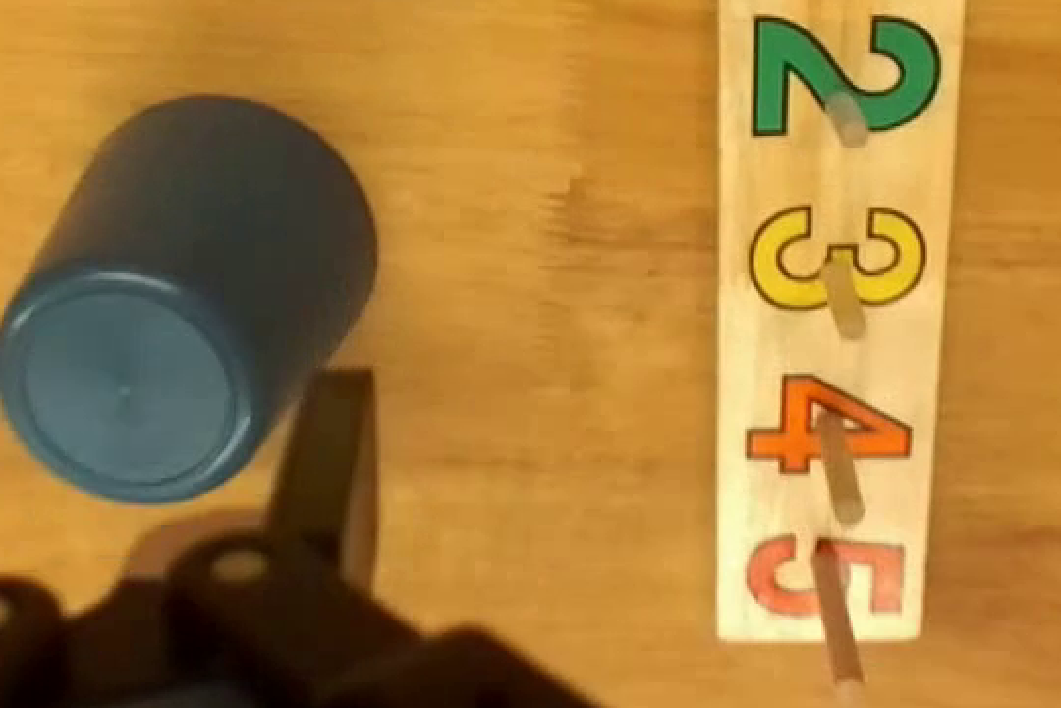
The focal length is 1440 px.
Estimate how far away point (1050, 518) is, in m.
0.376
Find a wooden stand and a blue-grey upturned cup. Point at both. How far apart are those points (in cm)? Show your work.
Wooden stand: at (761, 179), depth ~ 34.5 cm
Blue-grey upturned cup: at (195, 280), depth ~ 28.3 cm
Gap in the image plane ~ 12.4 cm
Depth gap = 34.5 - 28.3 = 6.2 cm
Total distance = sqrt(gap in the image plane**2 + depth gap**2) = sqrt(12.4**2 + 6.2**2) = 13.9 cm
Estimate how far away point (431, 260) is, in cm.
36.2
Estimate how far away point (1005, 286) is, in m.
0.353
